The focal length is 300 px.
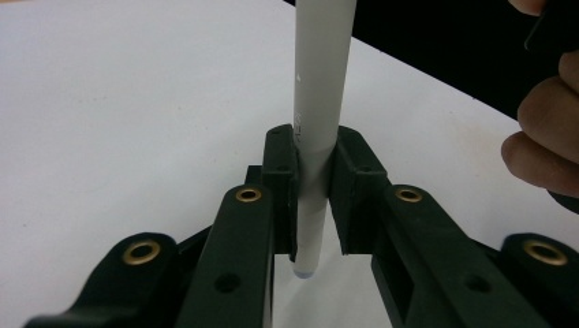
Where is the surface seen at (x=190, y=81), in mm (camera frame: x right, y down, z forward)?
(-83, -69, 247)

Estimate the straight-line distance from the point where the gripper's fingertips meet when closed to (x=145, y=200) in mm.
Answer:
104

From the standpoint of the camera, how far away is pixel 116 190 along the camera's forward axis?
16.3 centimetres

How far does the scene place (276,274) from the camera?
0.151 meters

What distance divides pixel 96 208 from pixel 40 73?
5.24 inches

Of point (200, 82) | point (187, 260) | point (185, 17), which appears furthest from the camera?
point (185, 17)

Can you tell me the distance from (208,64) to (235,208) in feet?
0.758

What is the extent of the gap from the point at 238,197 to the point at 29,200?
5.47 inches

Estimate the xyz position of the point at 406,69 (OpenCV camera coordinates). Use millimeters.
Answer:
(145, -118, 366)

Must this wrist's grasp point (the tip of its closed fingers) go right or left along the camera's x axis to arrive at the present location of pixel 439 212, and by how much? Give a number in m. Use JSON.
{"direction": "right", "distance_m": 0.031}

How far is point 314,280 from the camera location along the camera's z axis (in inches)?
6.04

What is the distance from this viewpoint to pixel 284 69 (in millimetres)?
296

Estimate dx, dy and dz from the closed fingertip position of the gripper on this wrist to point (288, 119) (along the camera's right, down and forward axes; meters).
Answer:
(-0.005, -0.032, 0.134)

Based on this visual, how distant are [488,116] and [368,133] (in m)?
0.172

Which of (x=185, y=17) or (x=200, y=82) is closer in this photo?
(x=200, y=82)

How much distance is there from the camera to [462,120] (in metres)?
0.307

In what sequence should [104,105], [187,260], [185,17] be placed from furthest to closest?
[185,17] > [104,105] > [187,260]

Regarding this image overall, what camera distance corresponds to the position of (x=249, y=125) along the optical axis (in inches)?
8.89

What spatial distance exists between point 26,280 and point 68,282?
0.052ft

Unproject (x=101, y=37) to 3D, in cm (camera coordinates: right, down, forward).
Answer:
(-16.7, -11.3, 26.2)

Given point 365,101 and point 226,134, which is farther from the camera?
point 365,101

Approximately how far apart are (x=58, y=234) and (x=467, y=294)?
0.167 meters

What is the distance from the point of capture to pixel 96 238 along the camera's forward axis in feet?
0.469

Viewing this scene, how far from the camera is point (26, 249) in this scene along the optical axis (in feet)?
0.436

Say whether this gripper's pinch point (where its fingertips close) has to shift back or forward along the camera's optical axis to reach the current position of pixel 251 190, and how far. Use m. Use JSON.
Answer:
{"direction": "back", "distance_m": 0.030}

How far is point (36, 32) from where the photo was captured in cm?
24.4

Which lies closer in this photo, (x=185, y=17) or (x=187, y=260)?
(x=187, y=260)
